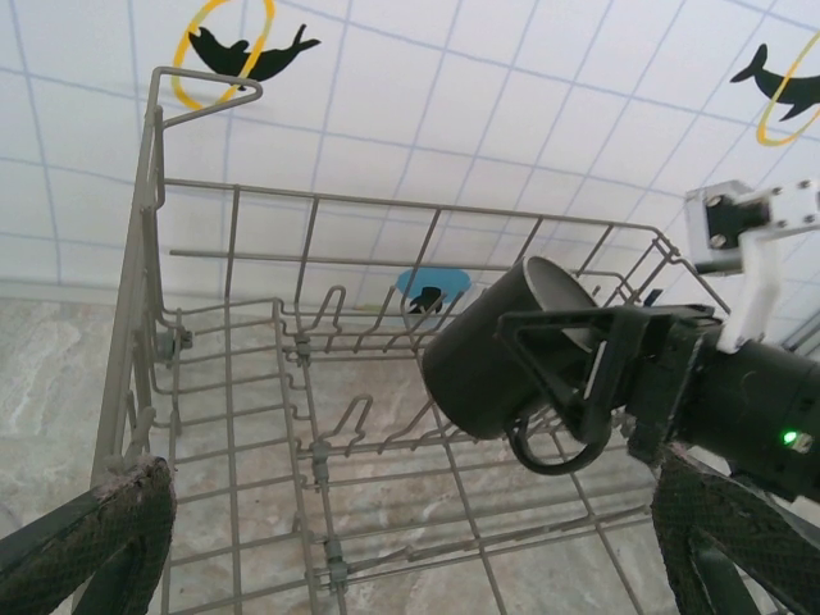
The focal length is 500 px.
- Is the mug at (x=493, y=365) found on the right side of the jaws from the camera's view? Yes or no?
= Yes
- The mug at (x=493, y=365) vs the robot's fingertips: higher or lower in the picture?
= Higher
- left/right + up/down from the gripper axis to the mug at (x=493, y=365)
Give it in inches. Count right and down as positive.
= (1.8, 3.4)
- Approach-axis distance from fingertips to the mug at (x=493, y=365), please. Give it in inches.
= 6.7
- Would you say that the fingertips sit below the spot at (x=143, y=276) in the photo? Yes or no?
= Yes
